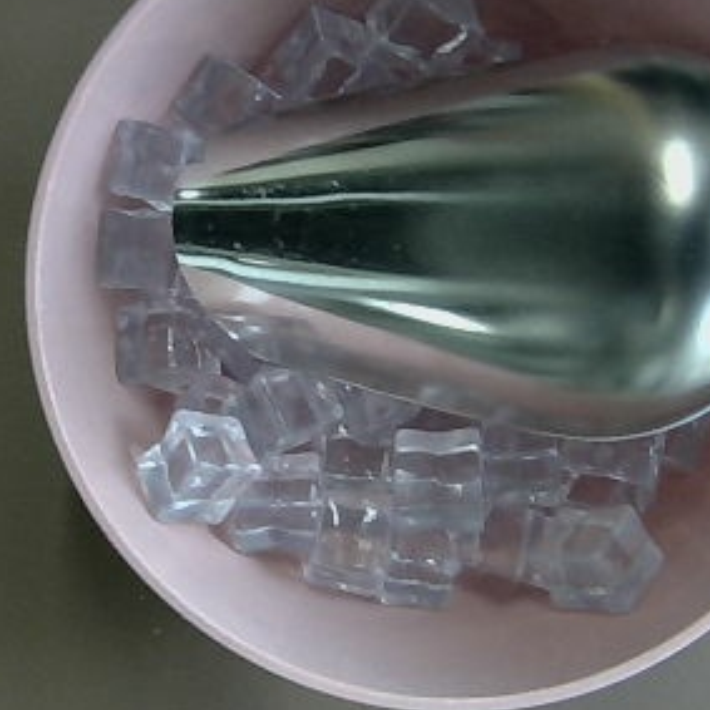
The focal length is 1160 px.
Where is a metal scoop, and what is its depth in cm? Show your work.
Position in the image: (573, 249)
Edges: (601, 59), (650, 430)
Apparent size = sqrt((650 - 601)^2 + (430 - 59)^2) = 374 px
Real size: about 8.6 cm
Depth = focal length * real size / apparent size = 1160 * 8.6 / 374 = 26.7 cm
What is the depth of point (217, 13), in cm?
29.9
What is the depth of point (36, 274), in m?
0.28
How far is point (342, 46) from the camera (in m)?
0.31
